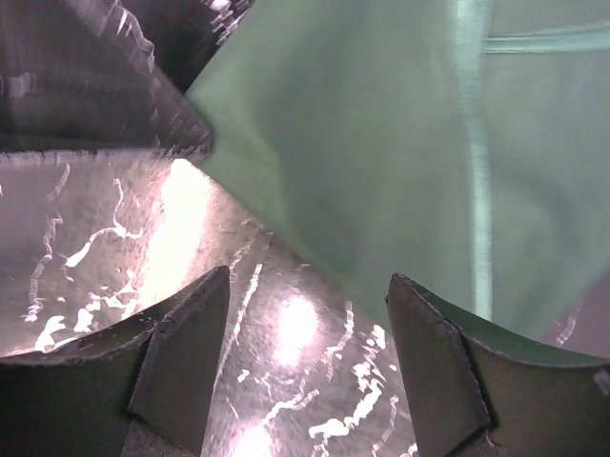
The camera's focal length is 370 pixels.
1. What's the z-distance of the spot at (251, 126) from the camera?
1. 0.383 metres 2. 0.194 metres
2
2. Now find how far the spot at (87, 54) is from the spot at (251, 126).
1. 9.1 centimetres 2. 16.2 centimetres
1
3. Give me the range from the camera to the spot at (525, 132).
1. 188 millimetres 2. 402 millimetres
1
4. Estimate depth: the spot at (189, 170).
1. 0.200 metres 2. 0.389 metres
1
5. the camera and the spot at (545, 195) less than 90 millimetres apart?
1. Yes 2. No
2
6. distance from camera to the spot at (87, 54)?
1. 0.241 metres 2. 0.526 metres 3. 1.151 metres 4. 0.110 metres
4
